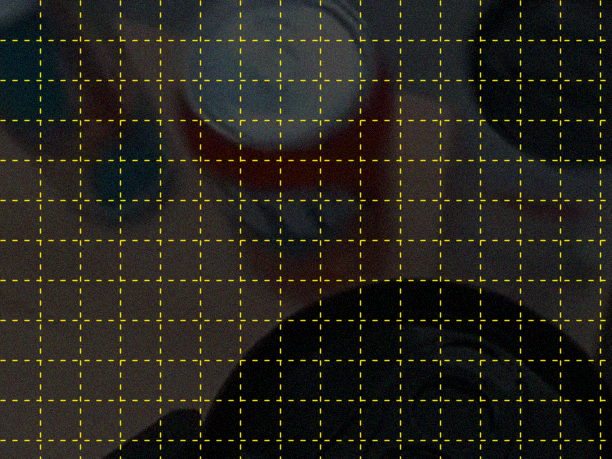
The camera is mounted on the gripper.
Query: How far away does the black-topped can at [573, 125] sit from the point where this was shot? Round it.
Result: 18 centimetres
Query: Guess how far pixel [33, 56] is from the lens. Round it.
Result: 25 centimetres
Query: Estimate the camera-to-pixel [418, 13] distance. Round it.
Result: 161 centimetres
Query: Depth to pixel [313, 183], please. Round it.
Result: 23 centimetres
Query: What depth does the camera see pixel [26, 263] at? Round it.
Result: 35 centimetres
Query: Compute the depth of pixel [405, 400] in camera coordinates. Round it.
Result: 10 centimetres
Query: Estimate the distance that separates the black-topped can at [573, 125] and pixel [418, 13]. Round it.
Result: 149 centimetres
